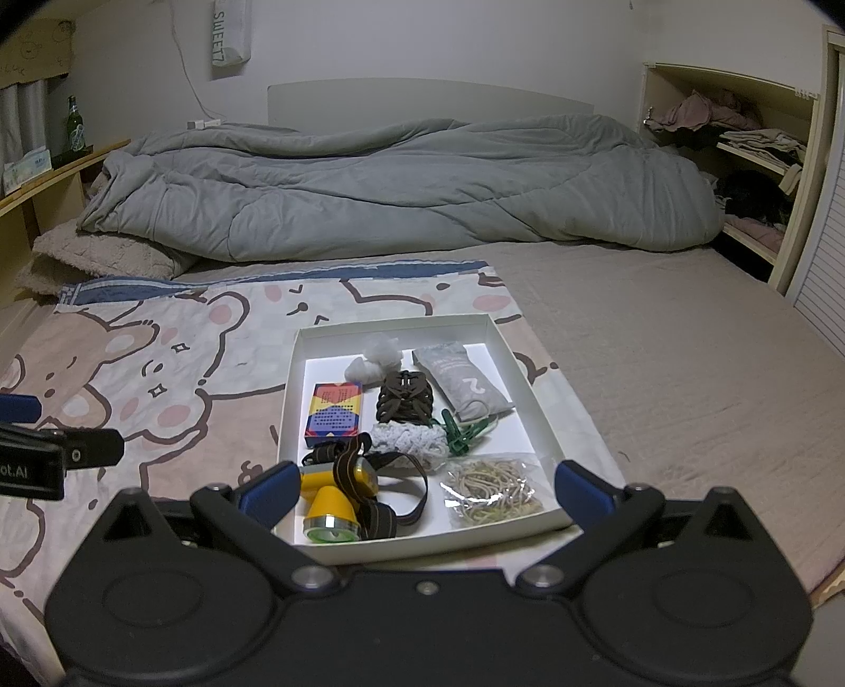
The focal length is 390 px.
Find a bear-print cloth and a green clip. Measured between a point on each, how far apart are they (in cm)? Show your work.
Bear-print cloth: at (158, 370), depth ≈ 50.3 cm
Green clip: at (466, 434), depth ≈ 41.0 cm
Gap across the image ≈ 46.4 cm
Depth gap = 50.3 - 41.0 = 9.3 cm
Distance = √(gap across the image² + depth gap²) = √(46.4² + 9.3²) = 47.3 cm
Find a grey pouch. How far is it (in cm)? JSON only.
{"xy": [466, 386], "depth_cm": 46.2}
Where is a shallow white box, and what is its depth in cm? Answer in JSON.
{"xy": [519, 380], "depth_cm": 46.2}
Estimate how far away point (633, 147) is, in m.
1.04
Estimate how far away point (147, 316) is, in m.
0.59
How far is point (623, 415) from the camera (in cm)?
47.9
